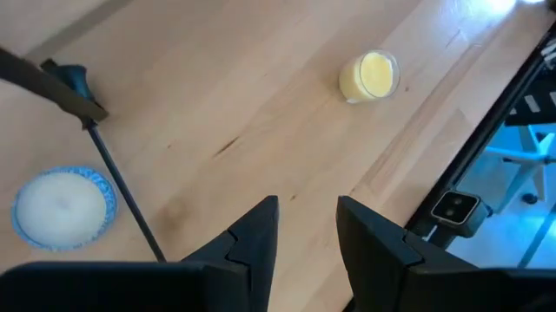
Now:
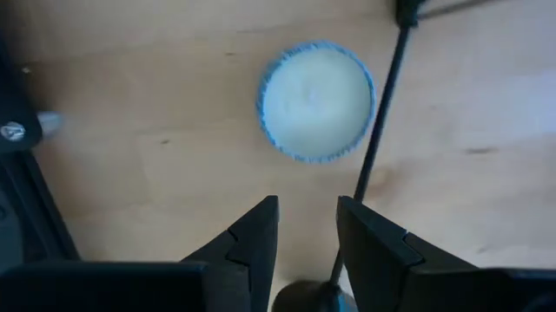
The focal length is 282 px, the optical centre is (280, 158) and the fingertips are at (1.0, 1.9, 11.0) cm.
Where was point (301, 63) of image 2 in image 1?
[39, 189]
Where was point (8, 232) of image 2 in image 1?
out of view
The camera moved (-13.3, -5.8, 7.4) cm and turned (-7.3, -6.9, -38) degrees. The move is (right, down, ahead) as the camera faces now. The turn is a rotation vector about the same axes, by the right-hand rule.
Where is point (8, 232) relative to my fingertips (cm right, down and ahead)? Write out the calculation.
Same point in image 1: out of view, so can't triangulate
Estimated depth ≈ 15.1 cm
Right of the camera = (x − centre x) × depth ÷ focal length = (8 − 280) × 15.1 ÷ 282 = -14.6 cm
Down from the camera = (y − centre y) × depth ÷ focal length = (232 − 158) × 15.1 ÷ 282 = 4.0 cm
From the fingertips = (right, down, depth) − fingertips = (-14.6, 4.0, 15.1) − (1.0, 1.9, 11.0) = (-15.6, 2.1, 4.1) cm
Would closing now pinch that exact spot? no
